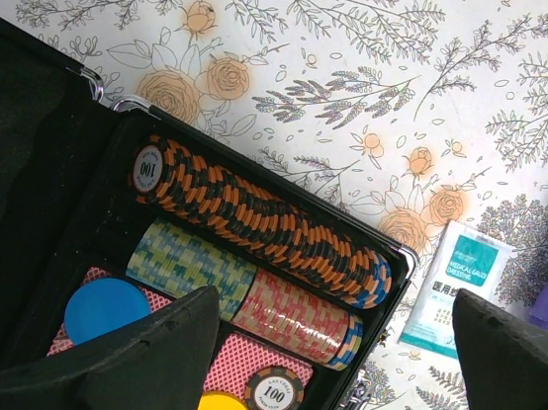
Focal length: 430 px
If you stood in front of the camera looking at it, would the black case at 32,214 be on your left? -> No.
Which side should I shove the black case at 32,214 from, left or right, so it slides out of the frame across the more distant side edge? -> Left.
